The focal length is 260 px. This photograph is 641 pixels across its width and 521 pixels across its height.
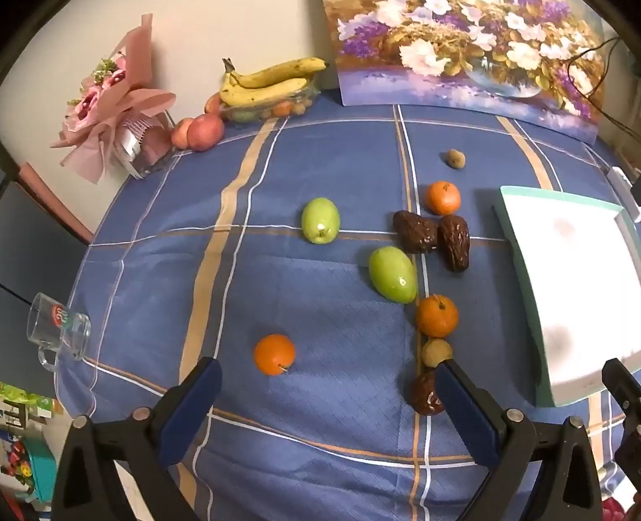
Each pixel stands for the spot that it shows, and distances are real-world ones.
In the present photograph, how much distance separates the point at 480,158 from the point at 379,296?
0.811 ft

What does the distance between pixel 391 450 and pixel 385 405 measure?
3.8cm

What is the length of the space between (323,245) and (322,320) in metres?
0.08

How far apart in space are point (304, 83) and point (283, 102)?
2.05 inches

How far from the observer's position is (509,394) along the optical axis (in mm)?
149

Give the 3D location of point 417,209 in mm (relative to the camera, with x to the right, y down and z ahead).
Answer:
(104, -56, 260)

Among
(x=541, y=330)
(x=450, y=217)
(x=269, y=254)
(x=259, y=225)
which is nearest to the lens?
(x=541, y=330)

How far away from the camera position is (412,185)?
27.7cm

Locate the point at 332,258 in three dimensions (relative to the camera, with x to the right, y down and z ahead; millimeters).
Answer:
(11, -2, 249)

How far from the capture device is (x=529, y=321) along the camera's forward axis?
0.17 m

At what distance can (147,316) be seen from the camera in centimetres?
26.1

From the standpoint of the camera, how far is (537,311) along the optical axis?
0.15 m

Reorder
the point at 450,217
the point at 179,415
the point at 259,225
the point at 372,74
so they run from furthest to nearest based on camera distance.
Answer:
1. the point at 372,74
2. the point at 259,225
3. the point at 450,217
4. the point at 179,415

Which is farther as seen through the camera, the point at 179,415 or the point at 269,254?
the point at 269,254

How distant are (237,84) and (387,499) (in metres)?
0.64

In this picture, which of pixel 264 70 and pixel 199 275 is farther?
pixel 264 70

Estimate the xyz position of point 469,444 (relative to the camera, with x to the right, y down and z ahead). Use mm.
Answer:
(52, 62, 59)

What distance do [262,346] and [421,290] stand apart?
0.477 ft

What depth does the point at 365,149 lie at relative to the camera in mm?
322

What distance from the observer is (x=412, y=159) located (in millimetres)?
297

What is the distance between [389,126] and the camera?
34.3 centimetres

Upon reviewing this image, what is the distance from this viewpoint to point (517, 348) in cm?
16.8

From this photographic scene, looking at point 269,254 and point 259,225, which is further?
point 259,225
